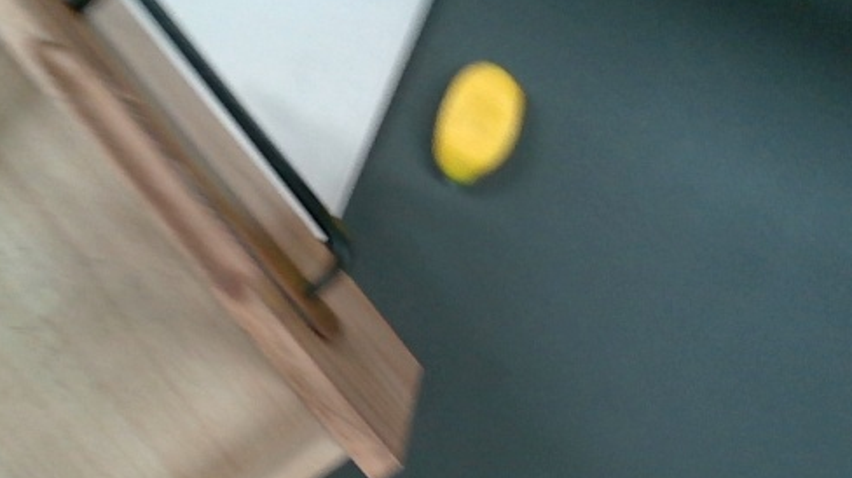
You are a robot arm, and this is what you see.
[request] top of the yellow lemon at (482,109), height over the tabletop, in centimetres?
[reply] 3.9
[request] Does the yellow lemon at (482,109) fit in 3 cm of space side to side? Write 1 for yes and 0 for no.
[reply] 0
